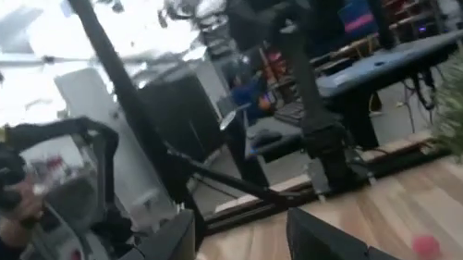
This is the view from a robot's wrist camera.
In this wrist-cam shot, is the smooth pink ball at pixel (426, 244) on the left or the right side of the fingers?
It's right for the smooth pink ball at pixel (426, 244).

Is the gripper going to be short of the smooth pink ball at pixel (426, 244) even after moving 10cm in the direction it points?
yes

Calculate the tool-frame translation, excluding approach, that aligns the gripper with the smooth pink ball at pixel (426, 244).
The in-plane displacement from the gripper axis to the smooth pink ball at pixel (426, 244) amounts to 26.9cm to the right and 17.4cm down.

